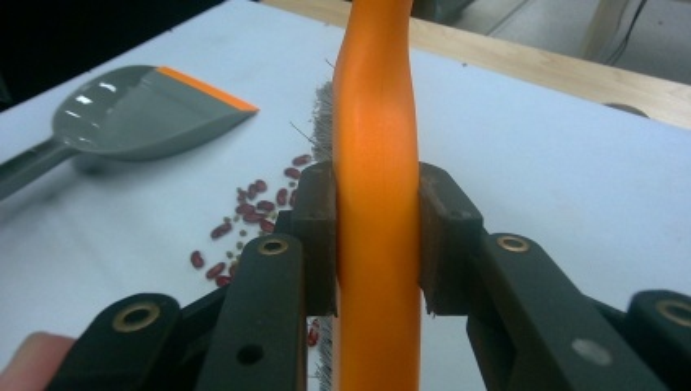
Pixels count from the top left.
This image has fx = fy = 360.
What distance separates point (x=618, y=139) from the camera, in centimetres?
about 28.7 centimetres
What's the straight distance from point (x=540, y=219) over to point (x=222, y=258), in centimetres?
about 22.8 centimetres
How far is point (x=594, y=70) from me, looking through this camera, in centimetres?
about 38.0 centimetres
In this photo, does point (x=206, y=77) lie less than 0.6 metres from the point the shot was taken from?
yes
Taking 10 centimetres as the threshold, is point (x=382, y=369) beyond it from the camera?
no
